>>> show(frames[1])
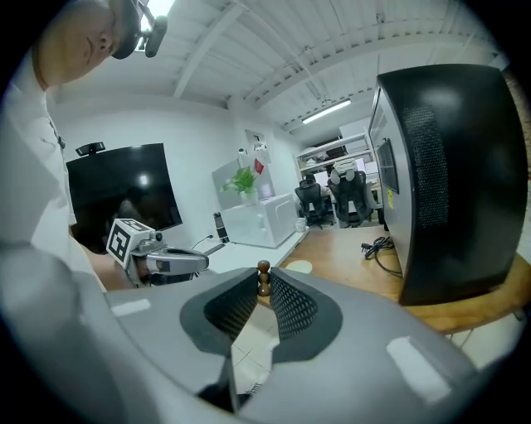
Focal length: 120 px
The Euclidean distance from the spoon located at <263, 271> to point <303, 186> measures 2.50 m.
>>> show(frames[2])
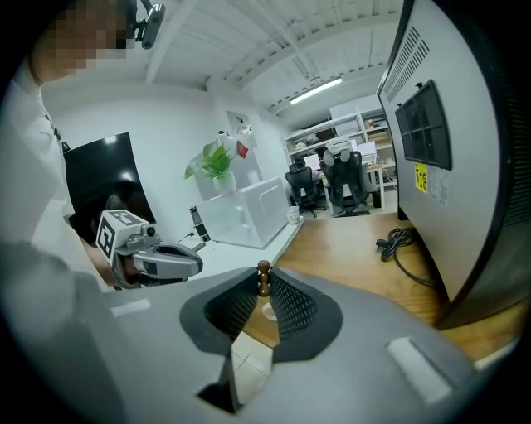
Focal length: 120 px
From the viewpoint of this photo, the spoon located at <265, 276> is 0.10 m away.
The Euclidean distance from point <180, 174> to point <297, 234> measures 1.32 m.
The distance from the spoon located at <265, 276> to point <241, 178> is 1.20 m.
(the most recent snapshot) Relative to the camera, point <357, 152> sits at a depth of 1.20 m.
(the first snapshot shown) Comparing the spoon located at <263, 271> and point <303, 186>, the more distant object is point <303, 186>.
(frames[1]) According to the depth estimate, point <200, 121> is 1.43 m from the camera.
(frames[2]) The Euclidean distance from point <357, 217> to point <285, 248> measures 0.38 m.
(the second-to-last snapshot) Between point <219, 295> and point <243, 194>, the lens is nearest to point <219, 295>.
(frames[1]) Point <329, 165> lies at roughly 3.34 m from the camera.
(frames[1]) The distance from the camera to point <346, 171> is 1.35 m.
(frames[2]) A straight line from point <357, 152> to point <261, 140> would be 1.70 m long.
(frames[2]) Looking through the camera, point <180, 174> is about 1.18 m away.
